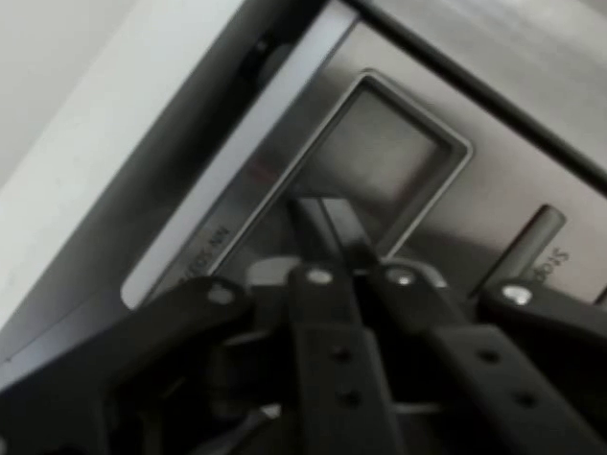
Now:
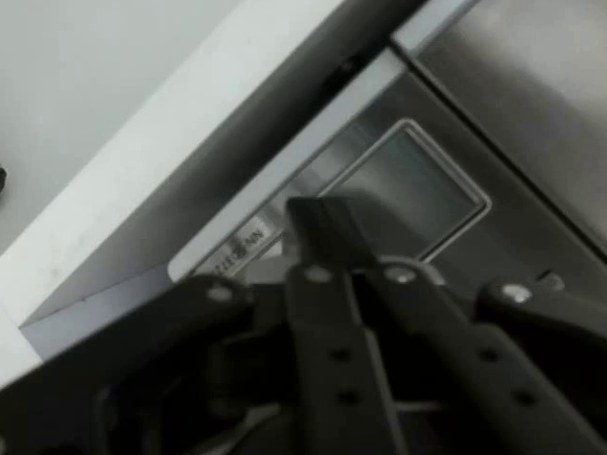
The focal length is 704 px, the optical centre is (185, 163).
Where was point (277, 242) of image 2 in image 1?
[244, 238]
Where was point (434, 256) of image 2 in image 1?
[419, 222]
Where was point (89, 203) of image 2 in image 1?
[15, 233]
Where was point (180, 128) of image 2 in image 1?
[116, 120]
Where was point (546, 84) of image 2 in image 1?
[504, 10]
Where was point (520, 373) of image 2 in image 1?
on the gripper
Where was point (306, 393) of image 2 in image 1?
on the gripper
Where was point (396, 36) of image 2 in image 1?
out of view
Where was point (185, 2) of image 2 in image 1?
[32, 36]
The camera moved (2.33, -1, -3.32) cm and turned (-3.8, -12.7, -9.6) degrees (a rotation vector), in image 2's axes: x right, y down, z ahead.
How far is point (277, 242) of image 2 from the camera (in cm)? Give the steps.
In image 1: (244, 238)
Lens distortion: small
Without the rotation = (244, 238) rotated by (3.8, 12.7, 9.6) degrees = (395, 216)
Shift in x = 395 - 277 = 118 px
Pixels from centre = 395 - 185 = 210 px
Depth = (focal length * move right - pixels from centre * move ahead) / shift = (704 * 2.33 - 210 * (-3.32)) / 118 = (1640.32 - (-697.2)) / 118 = 2337.52 / 118 = 19.8 cm
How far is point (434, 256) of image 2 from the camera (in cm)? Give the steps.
In image 1: (419, 222)
Lens distortion: small
Without the rotation = (419, 222) rotated by (3.8, 12.7, 9.6) degrees = (596, 235)
Shift in x = 596 - 434 = 162 px
Pixels from centre = 596 - 185 = 411 px
Depth = (focal length * move right - pixels from centre * move ahead) / shift = (704 * 2.33 - 411 * (-3.32)) / 162 = (1640.32 - (-1364.52)) / 162 = 3004.84 / 162 = 18.5 cm
